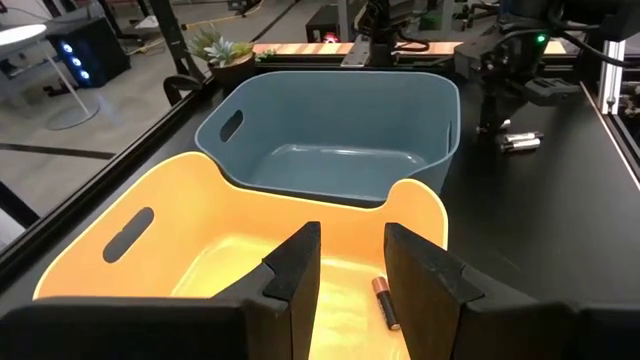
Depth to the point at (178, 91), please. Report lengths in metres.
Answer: Around 0.818 metres.
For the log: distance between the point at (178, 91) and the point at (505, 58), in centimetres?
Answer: It comes to 73.1 centimetres.
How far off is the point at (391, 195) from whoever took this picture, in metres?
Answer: Estimated at 0.288 metres.
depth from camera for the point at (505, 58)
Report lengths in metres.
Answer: Approximately 0.401 metres.
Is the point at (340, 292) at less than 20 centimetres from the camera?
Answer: no
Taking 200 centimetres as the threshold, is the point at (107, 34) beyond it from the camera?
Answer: yes
